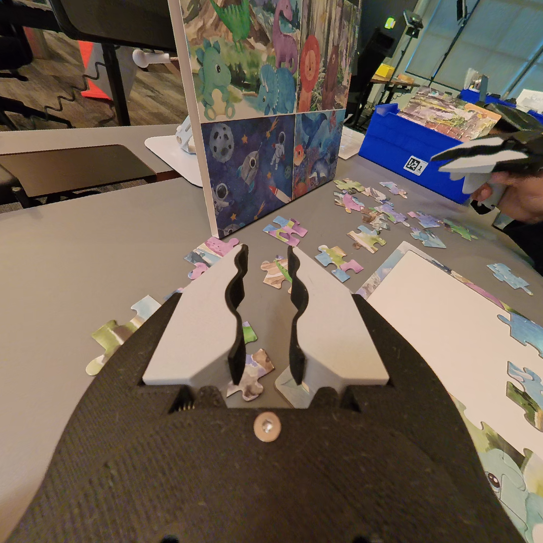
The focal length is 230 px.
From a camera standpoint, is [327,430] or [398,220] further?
[398,220]

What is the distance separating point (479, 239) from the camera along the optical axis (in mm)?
415

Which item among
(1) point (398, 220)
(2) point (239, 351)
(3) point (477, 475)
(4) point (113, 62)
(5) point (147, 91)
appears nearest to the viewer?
(3) point (477, 475)

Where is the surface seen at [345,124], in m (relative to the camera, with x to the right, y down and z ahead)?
(0.784, -1.555, 2.406)

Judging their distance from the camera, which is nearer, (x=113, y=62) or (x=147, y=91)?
(x=113, y=62)

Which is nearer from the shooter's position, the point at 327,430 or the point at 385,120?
the point at 327,430

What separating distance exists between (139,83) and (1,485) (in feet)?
12.58

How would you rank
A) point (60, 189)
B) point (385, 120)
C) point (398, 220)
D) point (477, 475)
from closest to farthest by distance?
point (477, 475) < point (60, 189) < point (398, 220) < point (385, 120)

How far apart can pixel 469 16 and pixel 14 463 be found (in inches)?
296.70

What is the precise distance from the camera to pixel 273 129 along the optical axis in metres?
0.26

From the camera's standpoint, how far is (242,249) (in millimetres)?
127

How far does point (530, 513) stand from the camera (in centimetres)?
15.0

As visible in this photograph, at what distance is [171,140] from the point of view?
387 millimetres

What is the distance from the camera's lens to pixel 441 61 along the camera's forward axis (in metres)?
4.67

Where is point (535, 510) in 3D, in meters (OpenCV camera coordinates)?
(0.175, 0.159, 0.152)

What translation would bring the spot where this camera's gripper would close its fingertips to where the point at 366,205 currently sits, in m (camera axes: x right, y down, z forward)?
(0.167, -0.102, 0.249)

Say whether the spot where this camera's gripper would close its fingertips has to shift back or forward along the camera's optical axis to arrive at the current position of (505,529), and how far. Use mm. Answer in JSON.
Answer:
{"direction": "back", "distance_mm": 112}

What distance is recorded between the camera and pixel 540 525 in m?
0.15

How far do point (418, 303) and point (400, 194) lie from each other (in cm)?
30.2

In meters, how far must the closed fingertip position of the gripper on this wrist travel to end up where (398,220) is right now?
0.33

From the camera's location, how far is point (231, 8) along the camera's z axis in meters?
0.17

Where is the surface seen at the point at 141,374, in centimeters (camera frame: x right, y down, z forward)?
(-3.7, 2.9, 6.4)

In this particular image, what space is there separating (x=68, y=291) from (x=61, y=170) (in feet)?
0.62

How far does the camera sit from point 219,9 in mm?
168

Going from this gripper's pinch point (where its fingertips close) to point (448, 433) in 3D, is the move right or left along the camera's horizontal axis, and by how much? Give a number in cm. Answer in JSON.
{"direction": "right", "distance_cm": 4.1}

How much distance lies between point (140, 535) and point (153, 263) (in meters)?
0.21

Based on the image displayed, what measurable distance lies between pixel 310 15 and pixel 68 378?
39.2cm
